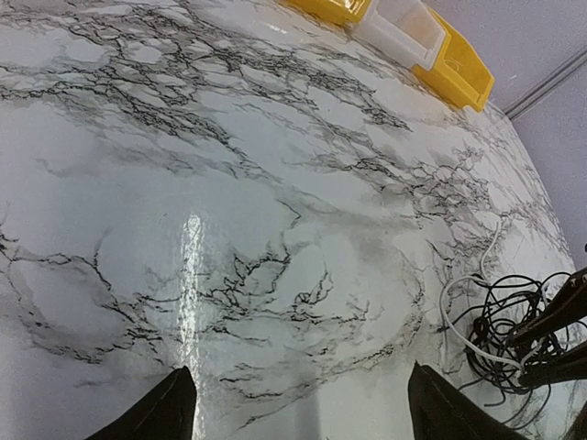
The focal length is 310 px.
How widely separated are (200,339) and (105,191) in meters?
0.082

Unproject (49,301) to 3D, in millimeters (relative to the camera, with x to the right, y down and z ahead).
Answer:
(-102, 31, 95)

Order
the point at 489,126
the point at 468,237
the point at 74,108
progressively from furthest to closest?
the point at 489,126, the point at 468,237, the point at 74,108

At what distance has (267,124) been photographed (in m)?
0.197

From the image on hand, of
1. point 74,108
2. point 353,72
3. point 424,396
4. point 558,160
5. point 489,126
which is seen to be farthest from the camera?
point 558,160

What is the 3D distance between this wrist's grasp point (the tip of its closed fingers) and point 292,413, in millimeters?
46

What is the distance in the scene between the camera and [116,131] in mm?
141

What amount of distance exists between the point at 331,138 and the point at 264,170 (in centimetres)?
7.1

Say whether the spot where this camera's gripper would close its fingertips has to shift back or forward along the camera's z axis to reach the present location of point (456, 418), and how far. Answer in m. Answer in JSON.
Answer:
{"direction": "back", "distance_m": 0.034}

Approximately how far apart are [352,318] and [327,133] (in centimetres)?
13.5

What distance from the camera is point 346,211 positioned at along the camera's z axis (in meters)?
0.197

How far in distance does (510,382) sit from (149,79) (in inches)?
13.93

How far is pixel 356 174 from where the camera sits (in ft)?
0.714

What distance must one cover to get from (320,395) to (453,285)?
146mm

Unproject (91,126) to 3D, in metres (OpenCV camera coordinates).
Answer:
(-0.112, -0.053, 0.135)

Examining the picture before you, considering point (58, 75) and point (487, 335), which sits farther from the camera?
point (487, 335)

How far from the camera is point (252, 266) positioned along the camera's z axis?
149mm

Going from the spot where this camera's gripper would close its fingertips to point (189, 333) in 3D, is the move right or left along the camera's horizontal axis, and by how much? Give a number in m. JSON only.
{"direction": "left", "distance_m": 0.048}

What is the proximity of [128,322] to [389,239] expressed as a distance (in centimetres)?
16.5

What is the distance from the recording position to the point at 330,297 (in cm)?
16.3

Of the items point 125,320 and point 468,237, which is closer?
point 125,320

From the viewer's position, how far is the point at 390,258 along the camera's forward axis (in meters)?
0.198

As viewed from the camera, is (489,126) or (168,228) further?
(489,126)

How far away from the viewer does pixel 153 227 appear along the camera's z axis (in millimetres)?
132

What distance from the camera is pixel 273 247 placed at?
159 mm

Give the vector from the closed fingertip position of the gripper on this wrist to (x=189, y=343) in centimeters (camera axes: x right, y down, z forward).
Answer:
(-4.7, -0.4, 2.6)

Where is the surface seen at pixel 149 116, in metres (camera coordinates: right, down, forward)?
(-0.086, -0.062, 0.156)
